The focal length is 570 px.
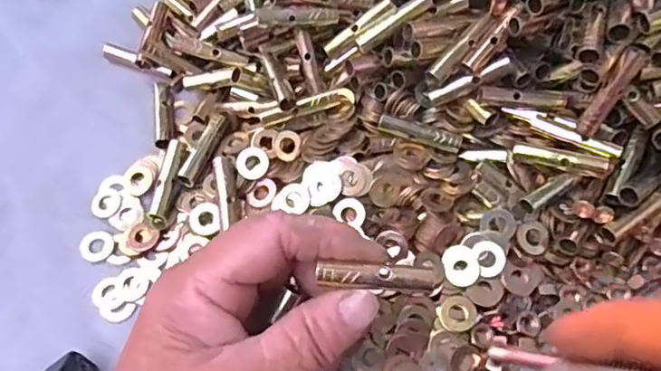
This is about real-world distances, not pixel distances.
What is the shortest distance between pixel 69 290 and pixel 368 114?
0.175 meters

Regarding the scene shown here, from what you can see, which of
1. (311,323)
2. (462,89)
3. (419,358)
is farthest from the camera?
(462,89)

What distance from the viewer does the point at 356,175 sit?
0.293 m

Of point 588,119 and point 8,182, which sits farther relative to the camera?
point 8,182

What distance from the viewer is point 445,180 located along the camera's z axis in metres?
0.291

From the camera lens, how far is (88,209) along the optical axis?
0.979 ft

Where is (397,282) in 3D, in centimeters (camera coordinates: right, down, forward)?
(2.4, 3.5, 20.7)

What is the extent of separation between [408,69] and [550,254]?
4.65 inches

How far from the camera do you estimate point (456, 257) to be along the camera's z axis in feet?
0.904

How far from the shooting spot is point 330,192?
0.289 metres

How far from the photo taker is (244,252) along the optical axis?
200 mm

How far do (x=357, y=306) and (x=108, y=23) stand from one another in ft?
0.839

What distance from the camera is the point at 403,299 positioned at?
0.273 meters

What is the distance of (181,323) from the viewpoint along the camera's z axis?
0.193m

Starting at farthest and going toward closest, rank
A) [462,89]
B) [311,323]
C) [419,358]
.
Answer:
1. [462,89]
2. [419,358]
3. [311,323]

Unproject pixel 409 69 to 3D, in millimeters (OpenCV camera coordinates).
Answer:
(42, -61, 301)

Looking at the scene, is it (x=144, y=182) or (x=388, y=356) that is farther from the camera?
(x=144, y=182)

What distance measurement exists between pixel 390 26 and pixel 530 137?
91mm

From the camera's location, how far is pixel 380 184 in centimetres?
29.0

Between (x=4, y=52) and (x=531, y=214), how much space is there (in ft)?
1.014

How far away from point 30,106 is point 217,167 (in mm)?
118

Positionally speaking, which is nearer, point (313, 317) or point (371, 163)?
point (313, 317)

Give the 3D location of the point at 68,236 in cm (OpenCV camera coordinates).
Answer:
(-13.3, 2.6, 29.0)
